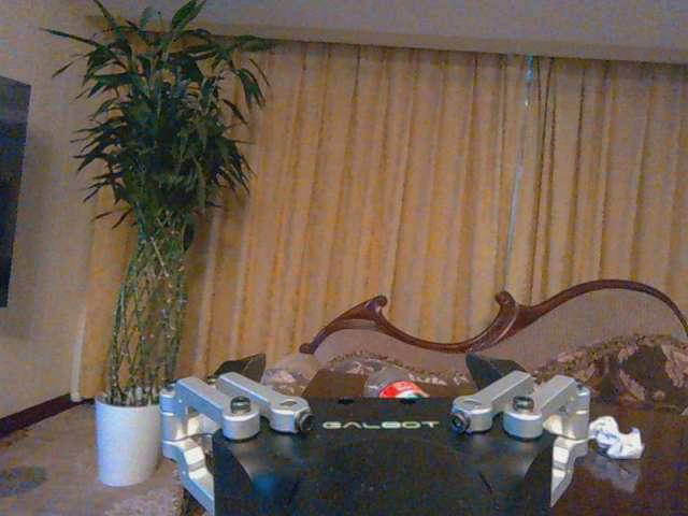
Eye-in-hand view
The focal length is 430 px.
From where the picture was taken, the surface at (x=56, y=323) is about 237.2 cm away.
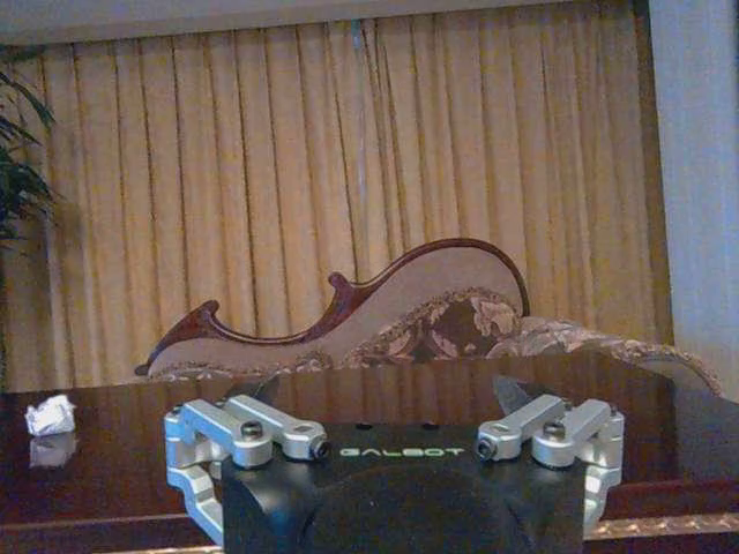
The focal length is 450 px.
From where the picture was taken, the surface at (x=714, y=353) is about 181.6 cm away.
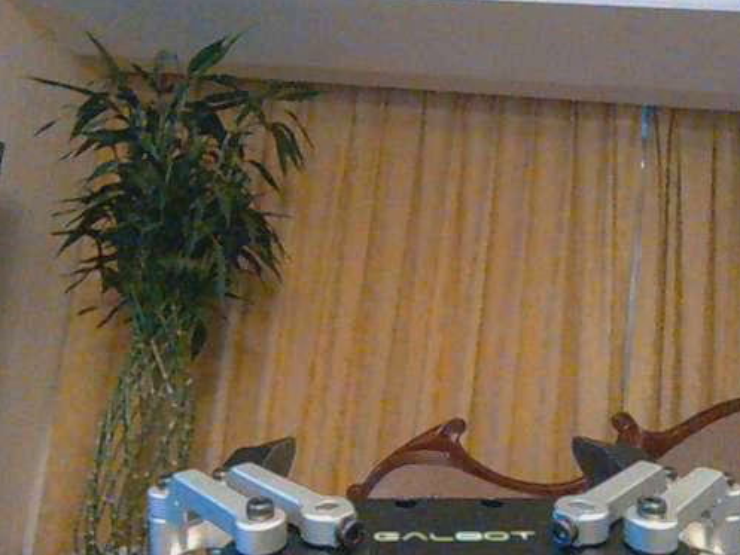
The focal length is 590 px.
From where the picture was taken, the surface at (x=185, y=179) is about 193.4 cm away.
